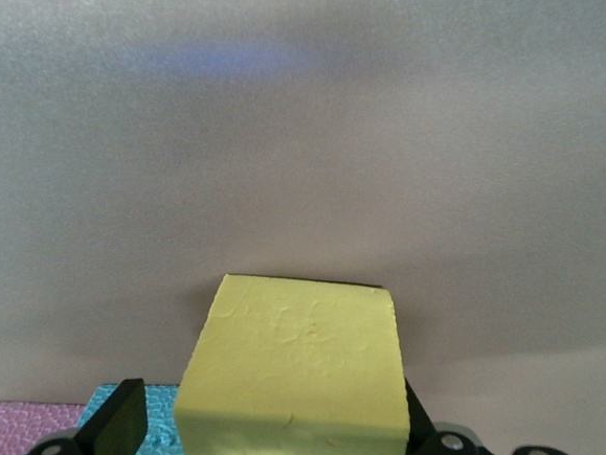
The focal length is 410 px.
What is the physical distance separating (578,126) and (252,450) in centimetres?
13.4

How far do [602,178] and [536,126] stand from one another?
0.030 metres

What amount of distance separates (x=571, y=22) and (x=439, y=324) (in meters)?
0.108

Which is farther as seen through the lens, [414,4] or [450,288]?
[450,288]

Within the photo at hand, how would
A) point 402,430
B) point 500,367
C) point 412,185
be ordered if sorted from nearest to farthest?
1. point 402,430
2. point 412,185
3. point 500,367

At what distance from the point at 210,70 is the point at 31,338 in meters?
0.149

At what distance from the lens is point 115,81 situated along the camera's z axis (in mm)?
121

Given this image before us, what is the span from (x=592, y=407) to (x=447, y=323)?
3.36 inches

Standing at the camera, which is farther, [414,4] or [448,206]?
[448,206]

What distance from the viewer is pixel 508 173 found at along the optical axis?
0.129m

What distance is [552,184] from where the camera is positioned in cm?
13.0

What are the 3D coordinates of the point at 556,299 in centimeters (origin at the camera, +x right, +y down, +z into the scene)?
(9.5, 2.7, 15.2)

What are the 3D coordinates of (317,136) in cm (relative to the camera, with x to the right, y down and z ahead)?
(0.4, -2.8, 12.6)

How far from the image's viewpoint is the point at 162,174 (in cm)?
13.5

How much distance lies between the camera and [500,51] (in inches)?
4.42

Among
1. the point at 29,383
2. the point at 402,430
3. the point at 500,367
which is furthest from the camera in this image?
the point at 29,383

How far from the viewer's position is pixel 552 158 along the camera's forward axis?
12.6 cm

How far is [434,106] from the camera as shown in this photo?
120 mm

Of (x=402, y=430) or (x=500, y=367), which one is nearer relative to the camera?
(x=402, y=430)

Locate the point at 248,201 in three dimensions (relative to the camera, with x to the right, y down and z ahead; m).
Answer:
(-0.018, -0.009, 0.138)

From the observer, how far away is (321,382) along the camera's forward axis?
0.116 m

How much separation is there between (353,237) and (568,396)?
0.416 ft

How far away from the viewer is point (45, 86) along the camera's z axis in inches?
4.83
